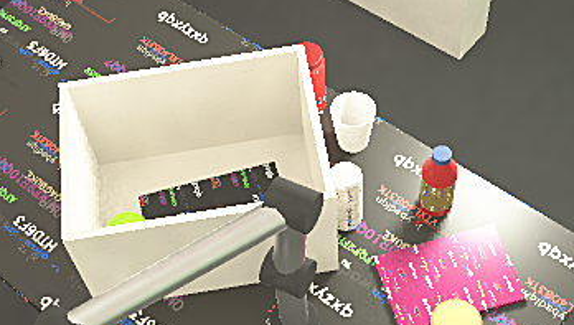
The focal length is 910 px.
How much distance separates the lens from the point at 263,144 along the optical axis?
1651 mm

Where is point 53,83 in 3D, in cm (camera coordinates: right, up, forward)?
(-45.2, 15.3, 177.2)

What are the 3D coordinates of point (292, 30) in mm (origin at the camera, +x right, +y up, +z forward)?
(18, 405, 2834)

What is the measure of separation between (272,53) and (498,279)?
513 millimetres

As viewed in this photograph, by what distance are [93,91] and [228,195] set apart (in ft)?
0.946

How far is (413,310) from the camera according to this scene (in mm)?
1434

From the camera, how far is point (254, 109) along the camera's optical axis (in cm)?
158.7

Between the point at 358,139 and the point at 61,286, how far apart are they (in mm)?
564

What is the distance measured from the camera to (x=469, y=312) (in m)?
1.319

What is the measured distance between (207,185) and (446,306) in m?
0.486

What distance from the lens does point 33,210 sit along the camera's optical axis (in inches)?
63.16

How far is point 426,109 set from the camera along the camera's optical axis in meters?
2.625

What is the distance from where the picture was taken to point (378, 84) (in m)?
2.689

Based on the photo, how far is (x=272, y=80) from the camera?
1531 millimetres
